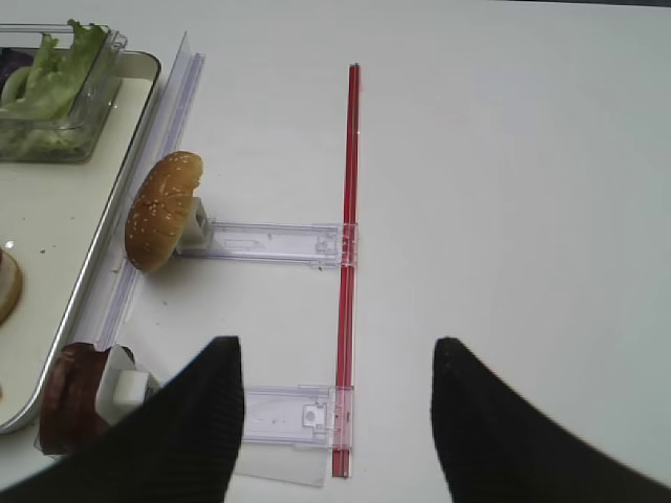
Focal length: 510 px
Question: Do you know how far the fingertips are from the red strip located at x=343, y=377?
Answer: ~23.3 cm

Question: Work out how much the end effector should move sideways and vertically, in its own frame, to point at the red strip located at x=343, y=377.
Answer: right 0.5 cm and down 14.1 cm

